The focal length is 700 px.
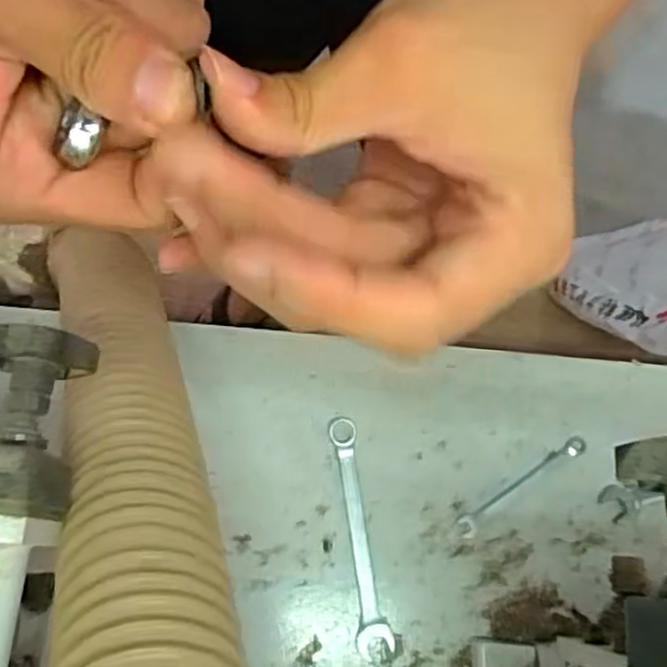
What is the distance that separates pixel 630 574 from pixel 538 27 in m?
0.295

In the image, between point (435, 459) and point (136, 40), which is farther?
point (435, 459)

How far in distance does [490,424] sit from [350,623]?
21.8cm

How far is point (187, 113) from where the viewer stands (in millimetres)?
159

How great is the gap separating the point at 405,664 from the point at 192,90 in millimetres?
561

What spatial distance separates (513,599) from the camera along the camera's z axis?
61.6 centimetres

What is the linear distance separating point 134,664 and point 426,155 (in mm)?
225

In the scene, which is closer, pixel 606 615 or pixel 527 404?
pixel 606 615

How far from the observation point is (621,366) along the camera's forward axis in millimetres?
692

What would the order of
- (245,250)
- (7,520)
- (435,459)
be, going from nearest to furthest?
(245,250) < (7,520) < (435,459)

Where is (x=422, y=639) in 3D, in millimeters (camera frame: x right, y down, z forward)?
(75, 259, 604)

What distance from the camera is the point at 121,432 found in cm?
42.7

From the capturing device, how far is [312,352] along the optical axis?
0.715 meters

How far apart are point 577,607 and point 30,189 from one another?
0.589 meters

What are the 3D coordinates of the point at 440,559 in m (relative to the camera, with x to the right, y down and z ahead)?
(0.095, 0.200, 0.629)

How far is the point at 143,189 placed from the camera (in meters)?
0.183

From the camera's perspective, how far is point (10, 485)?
1.038 feet

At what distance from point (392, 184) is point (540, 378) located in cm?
51.1

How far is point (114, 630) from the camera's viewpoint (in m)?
0.290

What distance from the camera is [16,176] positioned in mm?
176

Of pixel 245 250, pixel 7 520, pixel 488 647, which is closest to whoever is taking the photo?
pixel 245 250

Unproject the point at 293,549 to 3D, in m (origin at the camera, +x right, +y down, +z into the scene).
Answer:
(-0.036, 0.192, 0.628)

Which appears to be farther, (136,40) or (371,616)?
(371,616)
